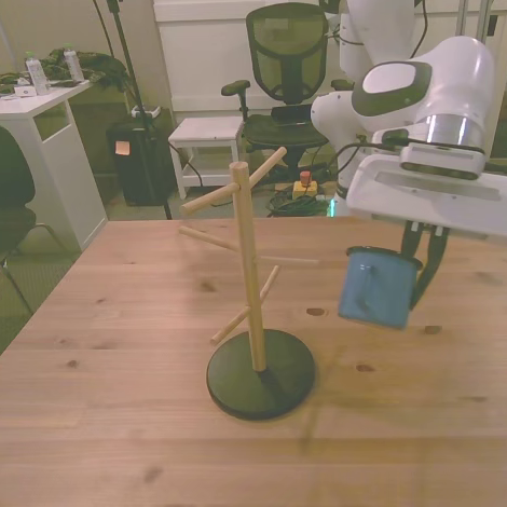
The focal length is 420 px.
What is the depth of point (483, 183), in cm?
48.3
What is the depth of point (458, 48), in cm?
52.3
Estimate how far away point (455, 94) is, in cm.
50.2
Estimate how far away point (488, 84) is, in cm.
50.9
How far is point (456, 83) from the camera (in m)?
0.503
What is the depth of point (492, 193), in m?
0.480
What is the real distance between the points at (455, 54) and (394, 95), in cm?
8.8
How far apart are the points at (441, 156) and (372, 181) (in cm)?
8.3
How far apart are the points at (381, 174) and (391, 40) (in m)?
0.290
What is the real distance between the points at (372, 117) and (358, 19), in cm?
22.8
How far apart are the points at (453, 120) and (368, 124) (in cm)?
11.7
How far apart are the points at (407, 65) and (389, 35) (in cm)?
17.6
